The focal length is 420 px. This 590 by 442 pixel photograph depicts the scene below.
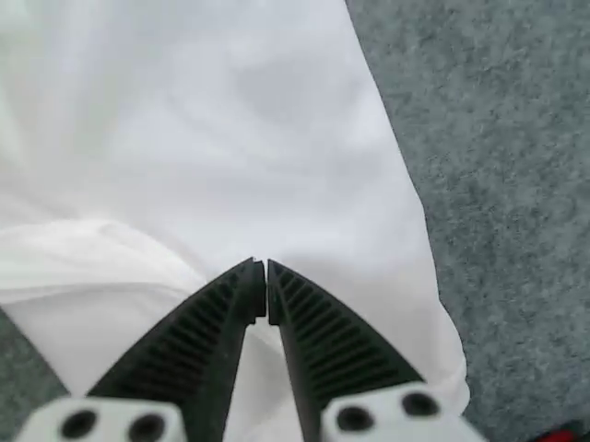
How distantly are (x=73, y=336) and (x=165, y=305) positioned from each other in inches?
1.35

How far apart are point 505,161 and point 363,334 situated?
0.332 ft

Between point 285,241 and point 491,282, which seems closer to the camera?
point 285,241

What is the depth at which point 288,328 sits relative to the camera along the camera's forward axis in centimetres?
10.2

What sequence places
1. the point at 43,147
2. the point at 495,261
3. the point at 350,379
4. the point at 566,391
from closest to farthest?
the point at 350,379
the point at 43,147
the point at 495,261
the point at 566,391

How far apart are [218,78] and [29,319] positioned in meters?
0.104

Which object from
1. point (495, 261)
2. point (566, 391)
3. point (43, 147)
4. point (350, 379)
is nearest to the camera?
point (350, 379)

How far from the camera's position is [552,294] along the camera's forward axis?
0.589 ft

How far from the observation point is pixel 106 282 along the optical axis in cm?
13.8

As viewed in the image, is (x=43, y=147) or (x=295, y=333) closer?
(x=295, y=333)

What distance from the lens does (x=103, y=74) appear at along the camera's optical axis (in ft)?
0.415

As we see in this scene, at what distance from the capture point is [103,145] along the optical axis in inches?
5.21

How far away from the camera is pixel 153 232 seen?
14.0cm

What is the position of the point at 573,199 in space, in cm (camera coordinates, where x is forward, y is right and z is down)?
(16.8, 11.3, -0.7)

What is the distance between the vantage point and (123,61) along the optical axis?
0.127m

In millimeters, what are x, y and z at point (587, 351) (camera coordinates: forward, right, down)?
(192, 137, 62)

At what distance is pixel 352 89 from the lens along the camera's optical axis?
0.142 metres

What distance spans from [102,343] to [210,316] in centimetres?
6.4

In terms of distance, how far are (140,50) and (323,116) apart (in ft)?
0.198

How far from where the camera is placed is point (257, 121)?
0.137 metres

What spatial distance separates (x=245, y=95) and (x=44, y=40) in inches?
2.39

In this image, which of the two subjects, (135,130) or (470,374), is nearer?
(135,130)

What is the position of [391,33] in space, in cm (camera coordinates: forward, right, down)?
(14.0, 3.4, -6.1)
